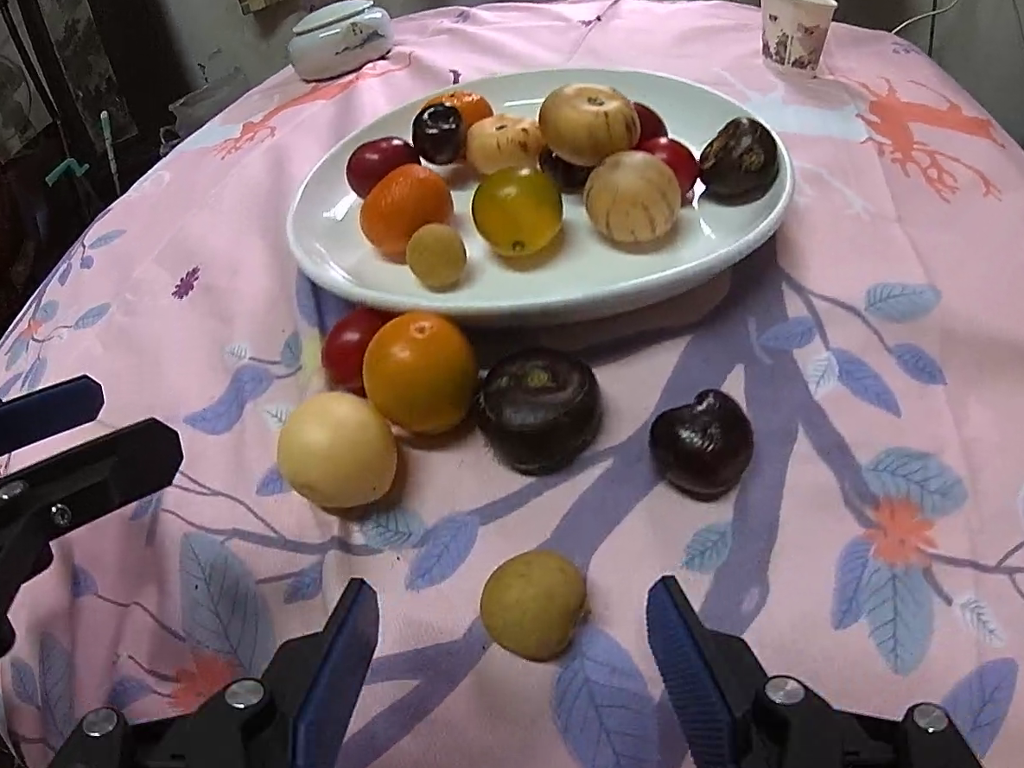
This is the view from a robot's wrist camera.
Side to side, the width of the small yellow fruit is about 2.6 centimeters.
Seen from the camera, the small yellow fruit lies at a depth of 12.8 centimeters.
